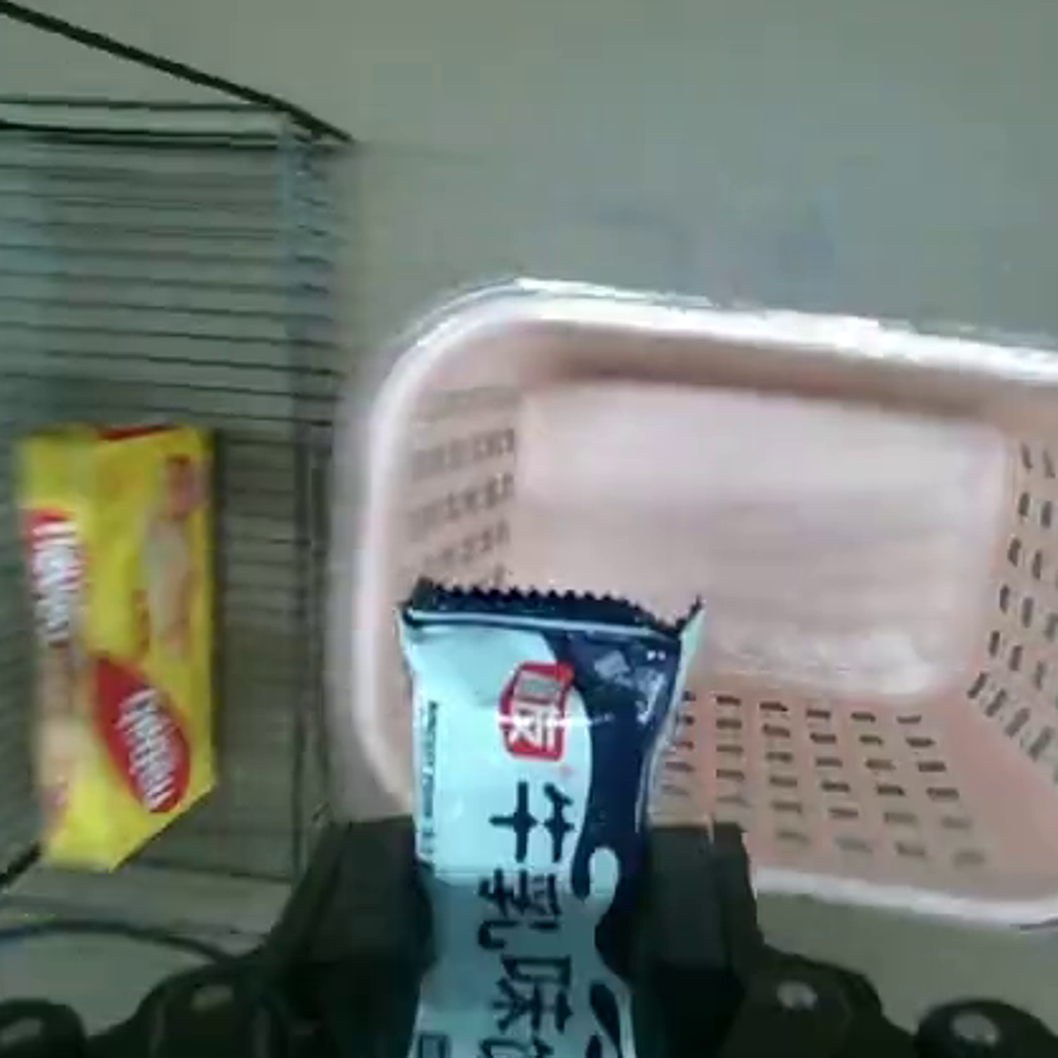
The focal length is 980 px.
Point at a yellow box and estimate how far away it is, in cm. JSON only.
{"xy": [117, 641], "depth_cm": 44.6}
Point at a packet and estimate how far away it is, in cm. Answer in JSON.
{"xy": [537, 818], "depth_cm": 11.9}
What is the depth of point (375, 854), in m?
0.13
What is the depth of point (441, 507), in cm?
38.1
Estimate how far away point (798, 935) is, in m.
0.52
